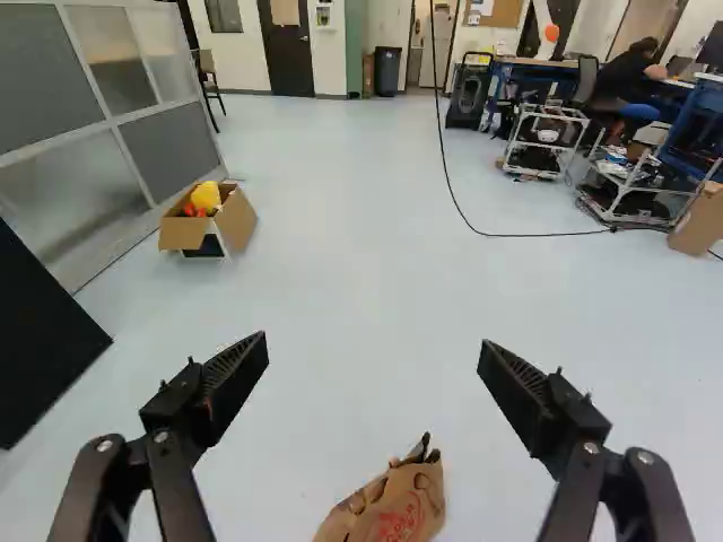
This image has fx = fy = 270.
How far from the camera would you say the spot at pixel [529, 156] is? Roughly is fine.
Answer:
That's 263 cm.
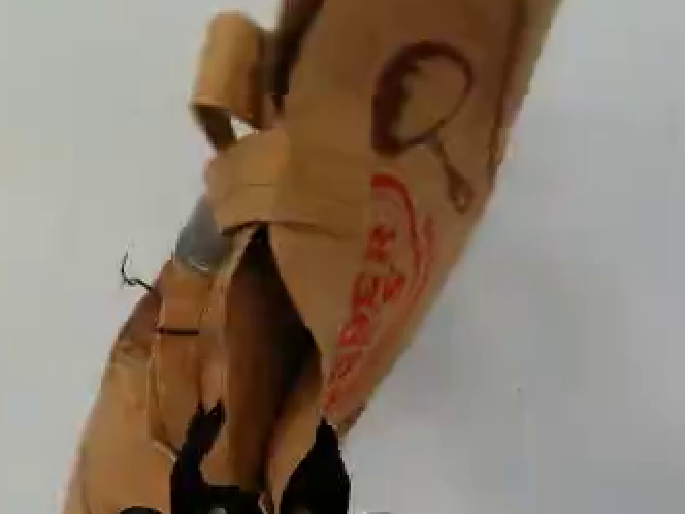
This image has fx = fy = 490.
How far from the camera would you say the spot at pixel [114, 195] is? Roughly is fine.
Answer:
That's 43 cm.
